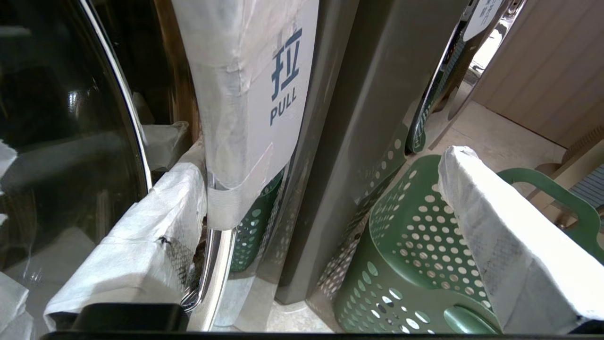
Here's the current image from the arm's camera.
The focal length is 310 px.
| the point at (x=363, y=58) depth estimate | 0.217 m |
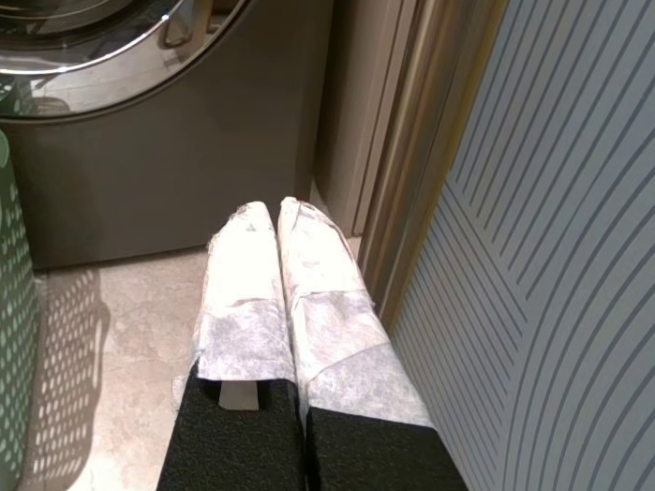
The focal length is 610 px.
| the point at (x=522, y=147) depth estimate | 0.372 m |
